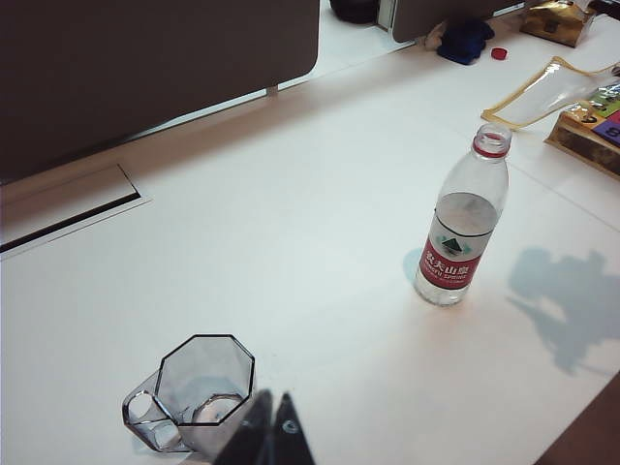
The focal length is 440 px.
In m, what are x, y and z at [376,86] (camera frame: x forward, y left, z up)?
(0.900, -0.119, 0.300)

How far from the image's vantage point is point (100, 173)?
692 mm

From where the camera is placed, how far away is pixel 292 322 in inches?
20.29

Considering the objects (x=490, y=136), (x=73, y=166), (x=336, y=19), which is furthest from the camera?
(x=336, y=19)

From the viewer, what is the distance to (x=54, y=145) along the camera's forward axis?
2.174 feet

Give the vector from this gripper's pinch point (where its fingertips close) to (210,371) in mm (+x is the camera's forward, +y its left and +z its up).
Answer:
(329, 94, -95)

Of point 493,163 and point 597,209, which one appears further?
point 597,209

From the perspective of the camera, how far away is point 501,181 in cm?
41.6

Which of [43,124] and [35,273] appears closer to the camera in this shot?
[35,273]

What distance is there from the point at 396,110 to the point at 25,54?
59.2 cm

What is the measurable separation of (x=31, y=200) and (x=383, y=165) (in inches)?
21.11

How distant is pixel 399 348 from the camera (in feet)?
1.62

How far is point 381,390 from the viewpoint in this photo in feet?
1.51

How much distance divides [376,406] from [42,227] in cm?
50.5

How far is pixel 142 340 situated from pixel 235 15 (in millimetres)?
509

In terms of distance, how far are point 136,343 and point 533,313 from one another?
46.3cm

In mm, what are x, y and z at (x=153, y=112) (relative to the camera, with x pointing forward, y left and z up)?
(724, 270, 198)

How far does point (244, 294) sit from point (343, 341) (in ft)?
0.44

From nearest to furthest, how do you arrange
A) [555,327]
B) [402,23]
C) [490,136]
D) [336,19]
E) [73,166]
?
[490,136], [555,327], [73,166], [402,23], [336,19]

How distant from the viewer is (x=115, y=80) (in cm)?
65.1

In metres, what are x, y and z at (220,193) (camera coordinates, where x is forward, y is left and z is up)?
(0.667, 0.149, 0.061)

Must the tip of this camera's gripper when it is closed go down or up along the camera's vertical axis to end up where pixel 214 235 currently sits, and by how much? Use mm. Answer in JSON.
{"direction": "up", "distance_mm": 35}

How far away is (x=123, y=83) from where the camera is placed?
661mm

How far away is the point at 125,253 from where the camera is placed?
1.910ft

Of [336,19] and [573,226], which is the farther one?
[336,19]

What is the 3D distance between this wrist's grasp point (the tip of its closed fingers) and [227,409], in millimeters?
379

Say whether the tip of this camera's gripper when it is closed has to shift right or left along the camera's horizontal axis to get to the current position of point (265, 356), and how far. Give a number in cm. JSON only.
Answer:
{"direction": "left", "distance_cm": 4.8}
